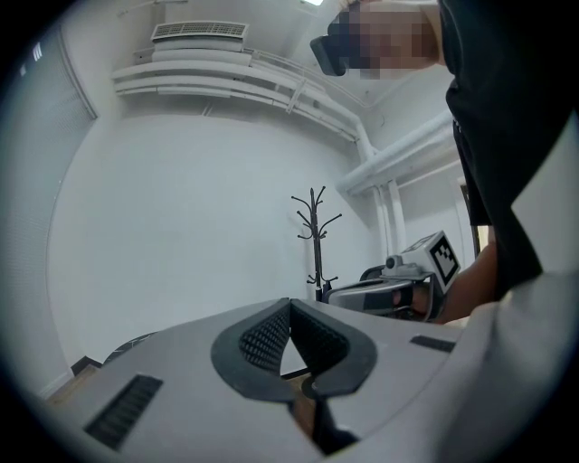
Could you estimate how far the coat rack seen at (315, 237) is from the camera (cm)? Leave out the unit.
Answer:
104.9
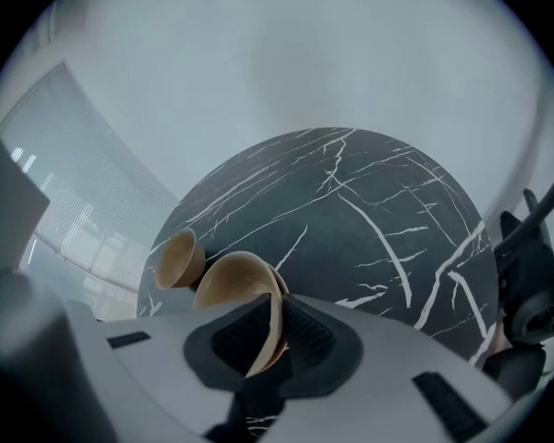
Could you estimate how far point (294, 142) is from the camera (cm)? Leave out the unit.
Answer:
40.1
